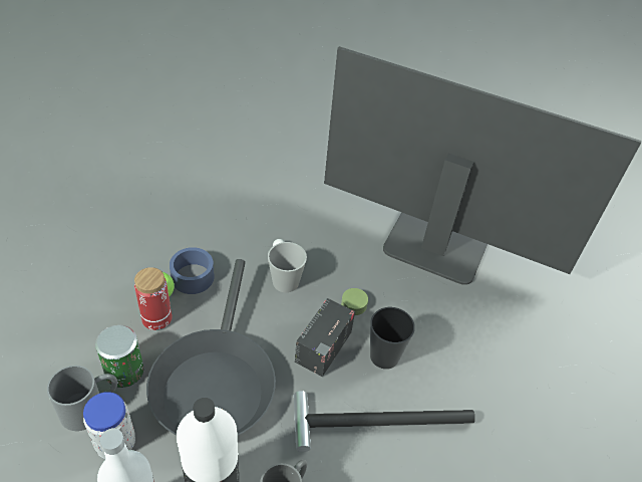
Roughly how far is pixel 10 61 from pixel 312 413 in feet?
4.708

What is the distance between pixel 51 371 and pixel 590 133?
3.650 feet

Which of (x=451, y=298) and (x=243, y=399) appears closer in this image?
(x=243, y=399)

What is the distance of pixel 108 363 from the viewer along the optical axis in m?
1.209

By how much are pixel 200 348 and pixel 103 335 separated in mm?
196

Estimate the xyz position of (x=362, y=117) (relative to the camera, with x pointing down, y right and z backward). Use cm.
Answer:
(-26.2, 8.9, -142.1)

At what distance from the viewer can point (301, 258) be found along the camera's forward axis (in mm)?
1445

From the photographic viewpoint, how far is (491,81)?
2.076m

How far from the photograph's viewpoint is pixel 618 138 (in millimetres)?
1202

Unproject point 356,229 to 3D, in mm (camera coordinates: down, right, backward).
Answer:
(-28, 86, -1605)

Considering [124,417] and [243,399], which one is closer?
[124,417]

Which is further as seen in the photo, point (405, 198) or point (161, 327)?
point (405, 198)

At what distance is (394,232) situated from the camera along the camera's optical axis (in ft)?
5.228

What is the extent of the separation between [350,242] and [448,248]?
0.232 meters

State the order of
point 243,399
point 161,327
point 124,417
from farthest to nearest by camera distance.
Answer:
point 161,327
point 243,399
point 124,417

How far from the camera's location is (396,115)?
1.379m

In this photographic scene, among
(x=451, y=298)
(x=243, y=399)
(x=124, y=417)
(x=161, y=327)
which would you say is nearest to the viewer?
(x=124, y=417)

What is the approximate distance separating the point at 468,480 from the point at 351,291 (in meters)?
0.450

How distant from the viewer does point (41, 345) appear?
1326 mm

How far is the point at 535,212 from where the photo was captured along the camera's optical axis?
4.558 feet

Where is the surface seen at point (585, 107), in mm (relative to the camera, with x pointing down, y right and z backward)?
(-401, 798, -2016)

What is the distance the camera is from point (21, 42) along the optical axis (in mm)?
2044

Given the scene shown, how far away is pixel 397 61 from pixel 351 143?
0.748 meters
